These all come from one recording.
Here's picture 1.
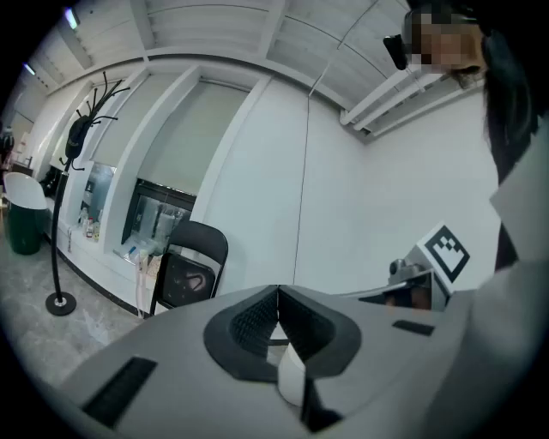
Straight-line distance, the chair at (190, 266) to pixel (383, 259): 167.1cm.
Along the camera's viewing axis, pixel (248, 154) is 100.2cm out.
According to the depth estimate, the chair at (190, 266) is 73.5cm from the camera.
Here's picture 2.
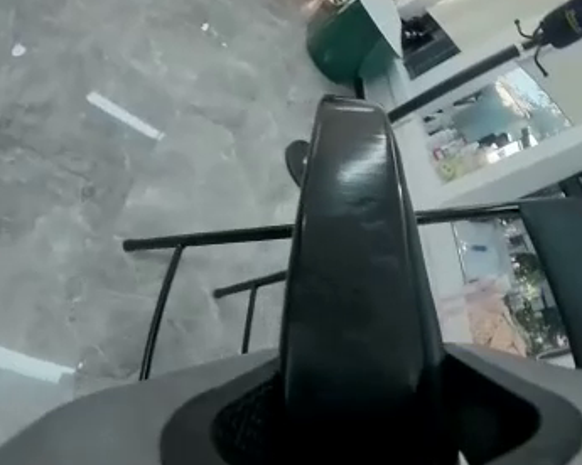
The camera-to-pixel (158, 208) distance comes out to 69.2cm.
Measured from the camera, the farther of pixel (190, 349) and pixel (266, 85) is pixel (266, 85).
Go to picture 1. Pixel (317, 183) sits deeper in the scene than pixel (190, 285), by 45.7cm.
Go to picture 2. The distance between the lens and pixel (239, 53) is 111.9cm.
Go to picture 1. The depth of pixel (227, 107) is 109.1cm.
